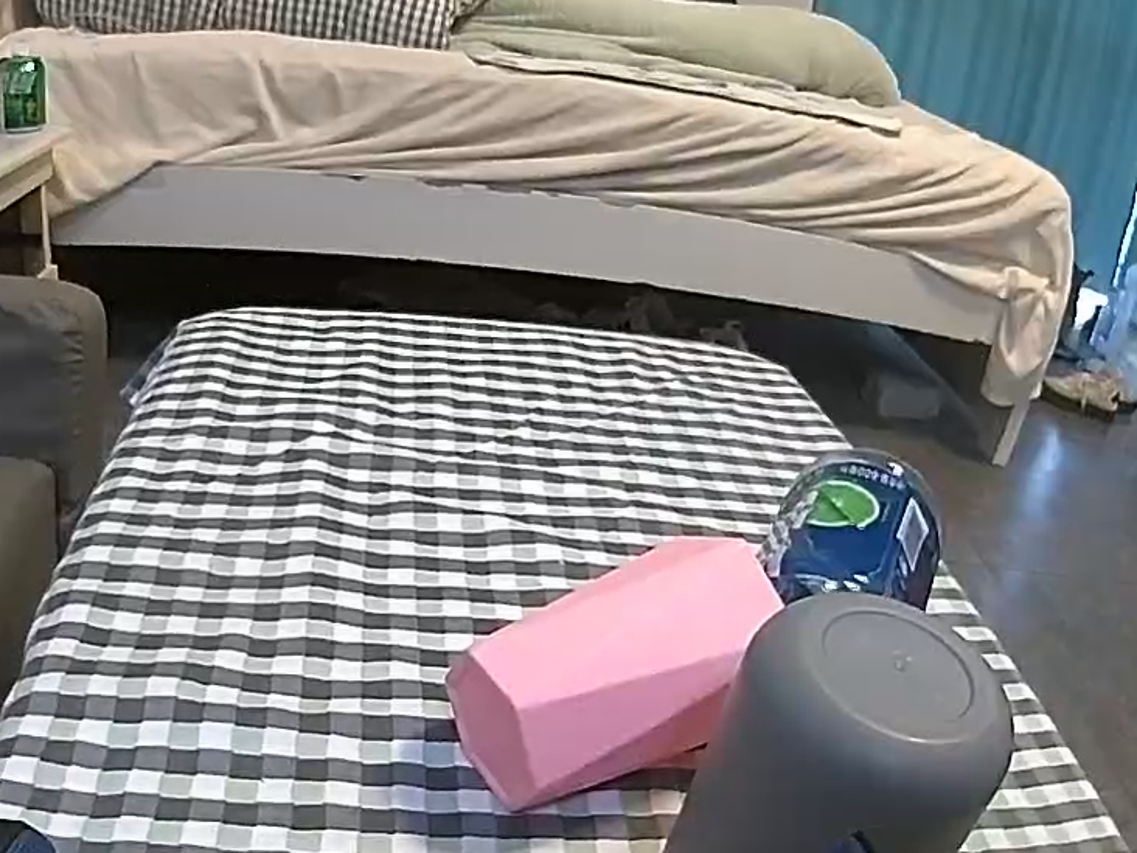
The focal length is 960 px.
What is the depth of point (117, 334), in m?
1.662
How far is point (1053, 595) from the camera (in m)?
1.349
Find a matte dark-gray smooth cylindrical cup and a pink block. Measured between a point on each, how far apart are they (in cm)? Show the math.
Matte dark-gray smooth cylindrical cup: pixel (864, 717), depth ≈ 18.3 cm
Pink block: pixel (606, 681), depth ≈ 26.6 cm
Difference across the image ≈ 4.1 cm
Depth difference = 26.6 - 18.3 = 8.3 cm
Total distance = √(difference across the image² + depth difference²) = √(4.1² + 8.3²) = 9.3 cm
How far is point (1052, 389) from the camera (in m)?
2.072
